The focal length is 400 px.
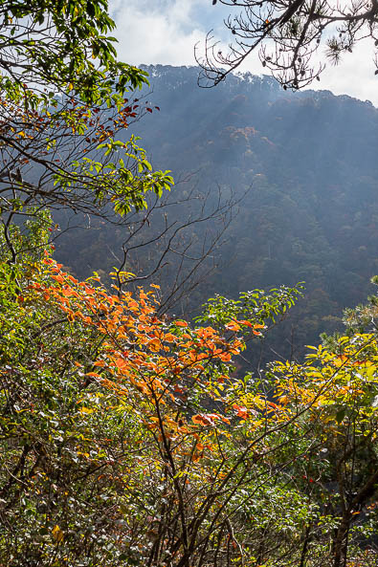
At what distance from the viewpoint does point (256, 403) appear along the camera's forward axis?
3.17 meters

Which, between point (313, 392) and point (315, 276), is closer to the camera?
point (313, 392)

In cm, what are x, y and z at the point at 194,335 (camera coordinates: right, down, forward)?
(4, 39, 301)

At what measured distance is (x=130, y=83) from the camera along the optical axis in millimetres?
3037

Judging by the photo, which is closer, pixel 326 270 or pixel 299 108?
pixel 326 270

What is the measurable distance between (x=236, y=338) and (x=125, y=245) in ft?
6.14

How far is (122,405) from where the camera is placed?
3.42 metres

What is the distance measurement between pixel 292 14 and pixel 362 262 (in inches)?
2151

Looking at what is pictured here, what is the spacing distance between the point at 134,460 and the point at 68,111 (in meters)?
2.97

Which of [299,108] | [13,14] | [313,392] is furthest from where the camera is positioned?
[299,108]

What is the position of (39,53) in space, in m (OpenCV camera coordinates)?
(-1.03, -1.58, 2.86)

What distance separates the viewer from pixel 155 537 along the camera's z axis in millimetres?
2295

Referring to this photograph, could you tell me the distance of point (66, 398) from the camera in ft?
10.6

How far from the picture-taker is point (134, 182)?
325 centimetres

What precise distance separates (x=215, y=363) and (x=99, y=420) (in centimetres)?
111

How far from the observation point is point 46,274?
4150mm

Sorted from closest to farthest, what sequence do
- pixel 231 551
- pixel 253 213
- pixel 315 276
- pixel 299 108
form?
pixel 231 551
pixel 315 276
pixel 253 213
pixel 299 108

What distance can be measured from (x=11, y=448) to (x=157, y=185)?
328 centimetres

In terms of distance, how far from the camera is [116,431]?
3435 millimetres

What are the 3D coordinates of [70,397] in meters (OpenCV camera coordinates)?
(-1.00, 0.96, 3.32)

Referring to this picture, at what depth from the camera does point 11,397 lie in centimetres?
301

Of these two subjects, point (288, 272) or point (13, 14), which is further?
point (288, 272)

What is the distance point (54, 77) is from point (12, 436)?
113 inches
